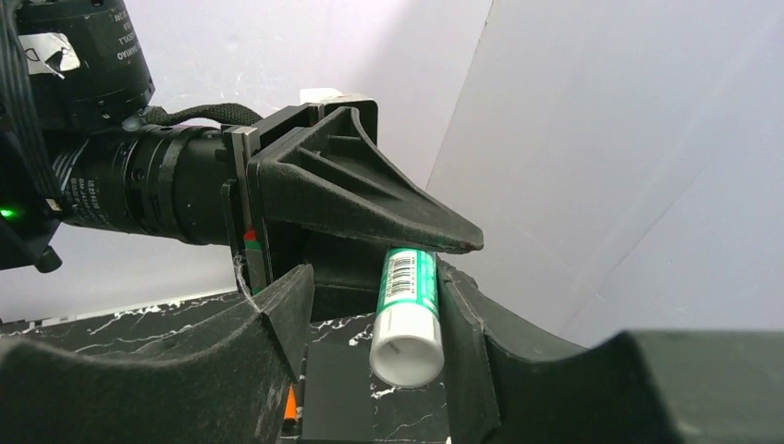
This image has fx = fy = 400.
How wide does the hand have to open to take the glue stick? 1.8 centimeters
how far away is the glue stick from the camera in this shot 11.0 centimeters
